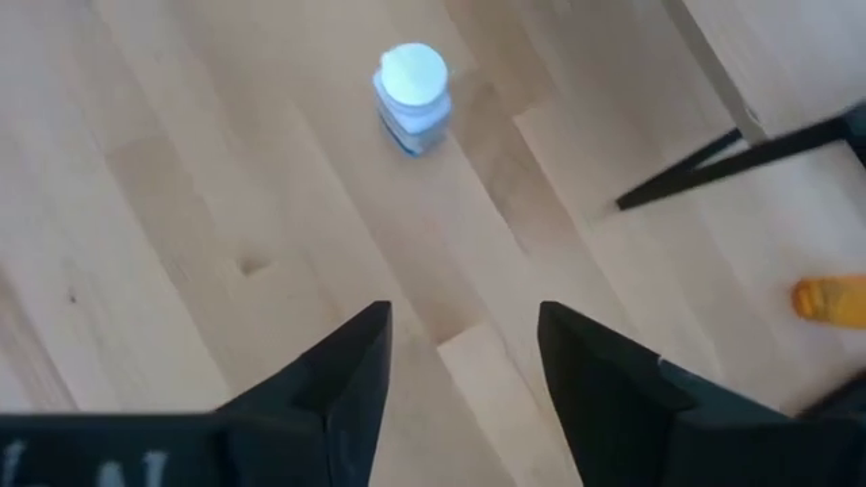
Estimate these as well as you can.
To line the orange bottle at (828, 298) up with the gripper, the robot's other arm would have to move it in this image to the left.
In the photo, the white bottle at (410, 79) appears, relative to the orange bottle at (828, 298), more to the left.
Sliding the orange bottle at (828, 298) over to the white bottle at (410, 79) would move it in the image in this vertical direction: up.
